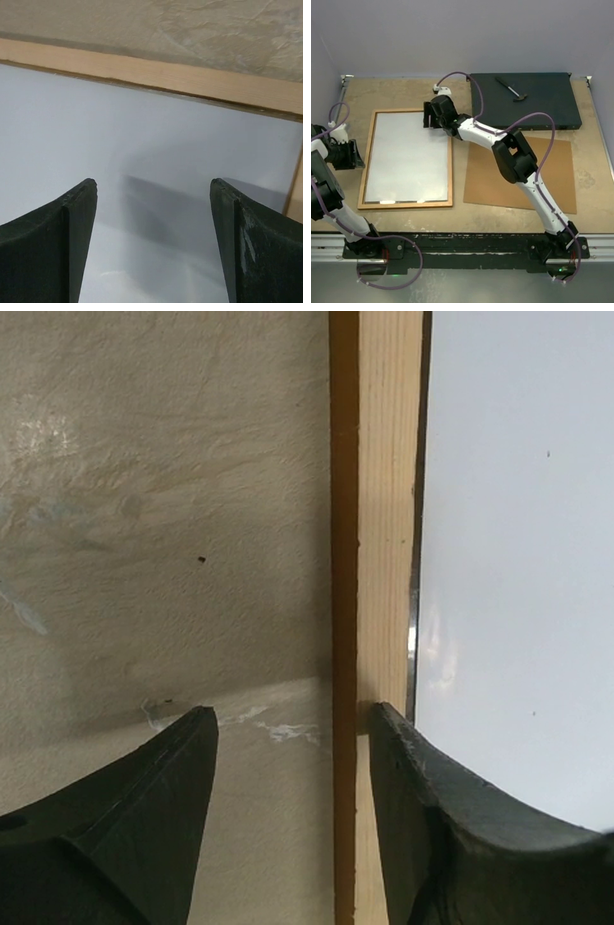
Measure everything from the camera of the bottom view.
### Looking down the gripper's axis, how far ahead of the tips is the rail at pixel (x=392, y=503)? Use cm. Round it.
Approximately 3 cm.

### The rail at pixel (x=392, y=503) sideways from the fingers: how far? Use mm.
It comes to 24 mm to the right.

